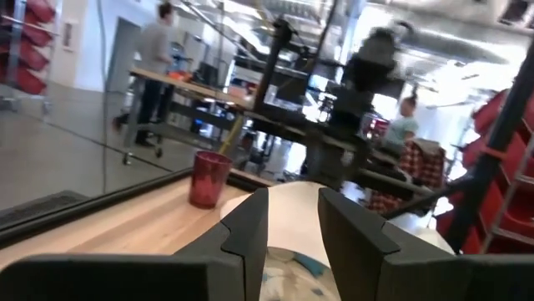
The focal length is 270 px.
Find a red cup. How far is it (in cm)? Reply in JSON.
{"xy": [209, 177], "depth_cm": 58.6}
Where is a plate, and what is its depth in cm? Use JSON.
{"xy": [287, 272], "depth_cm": 42.3}
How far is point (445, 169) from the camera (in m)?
2.276
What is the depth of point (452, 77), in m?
4.204
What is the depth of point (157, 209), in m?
0.530
